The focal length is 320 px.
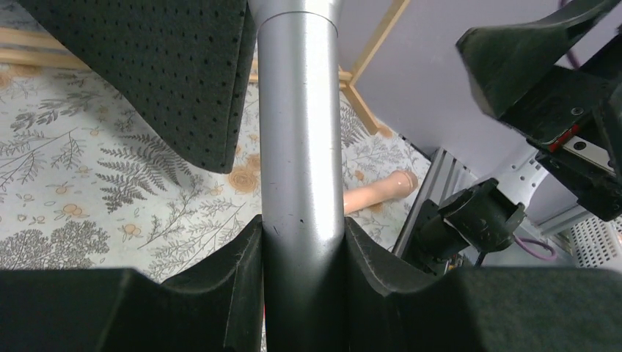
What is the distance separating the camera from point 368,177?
1.848 ft

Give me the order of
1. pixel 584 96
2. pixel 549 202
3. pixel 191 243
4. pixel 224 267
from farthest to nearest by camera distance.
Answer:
1. pixel 549 202
2. pixel 191 243
3. pixel 584 96
4. pixel 224 267

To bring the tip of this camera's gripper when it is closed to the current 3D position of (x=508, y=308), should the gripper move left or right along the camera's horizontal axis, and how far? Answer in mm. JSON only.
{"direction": "right", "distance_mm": 22}

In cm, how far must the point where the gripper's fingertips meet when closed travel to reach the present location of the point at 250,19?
18.0

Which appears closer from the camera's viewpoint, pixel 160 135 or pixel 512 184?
pixel 160 135

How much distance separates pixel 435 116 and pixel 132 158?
60.6 cm

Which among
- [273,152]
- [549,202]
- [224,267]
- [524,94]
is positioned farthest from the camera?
[549,202]

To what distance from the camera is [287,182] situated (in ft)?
0.37

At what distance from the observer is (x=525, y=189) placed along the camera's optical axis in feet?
1.37

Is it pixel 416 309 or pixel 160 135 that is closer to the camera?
pixel 416 309

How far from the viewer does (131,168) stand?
376 mm

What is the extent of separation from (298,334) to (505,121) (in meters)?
0.20

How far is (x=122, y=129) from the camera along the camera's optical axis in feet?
1.32

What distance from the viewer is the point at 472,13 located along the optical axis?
0.57 meters

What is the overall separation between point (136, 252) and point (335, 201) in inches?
11.31

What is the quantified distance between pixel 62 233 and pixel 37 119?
15.5 cm

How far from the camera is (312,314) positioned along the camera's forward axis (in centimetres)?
10.7

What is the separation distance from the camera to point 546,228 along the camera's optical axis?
699mm

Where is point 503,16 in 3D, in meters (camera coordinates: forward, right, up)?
(0.556, 0.341, 0.291)

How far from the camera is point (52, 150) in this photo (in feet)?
1.14

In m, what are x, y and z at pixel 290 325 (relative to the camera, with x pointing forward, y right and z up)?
(0.108, -0.007, -0.050)

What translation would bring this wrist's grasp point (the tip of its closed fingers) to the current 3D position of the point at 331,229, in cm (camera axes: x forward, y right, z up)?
(-3.5, 0.9, 0.0)

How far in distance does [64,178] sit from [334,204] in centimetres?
35.1

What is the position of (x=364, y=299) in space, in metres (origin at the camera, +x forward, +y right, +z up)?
(0.083, 0.014, -0.032)

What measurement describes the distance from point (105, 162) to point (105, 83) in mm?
140

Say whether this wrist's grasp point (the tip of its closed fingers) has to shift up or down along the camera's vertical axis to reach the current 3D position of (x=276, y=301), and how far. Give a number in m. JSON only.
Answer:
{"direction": "down", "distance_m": 0.024}
